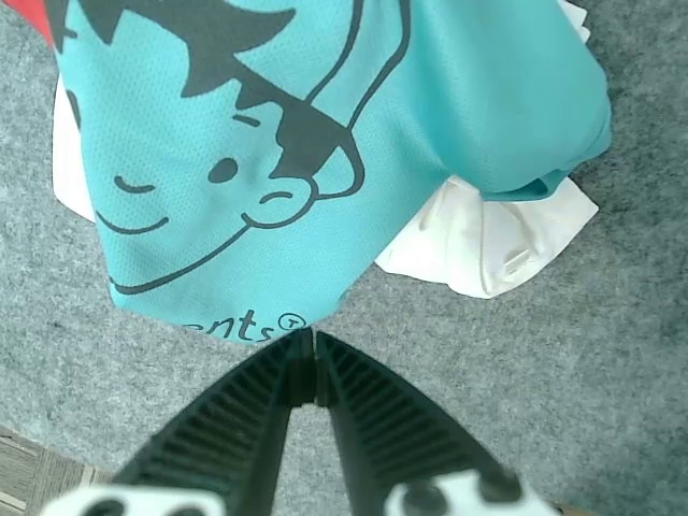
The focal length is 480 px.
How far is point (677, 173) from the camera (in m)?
0.223
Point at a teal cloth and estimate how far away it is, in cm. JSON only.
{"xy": [266, 139], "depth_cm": 14.1}
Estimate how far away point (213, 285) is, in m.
0.182
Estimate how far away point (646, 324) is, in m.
0.235
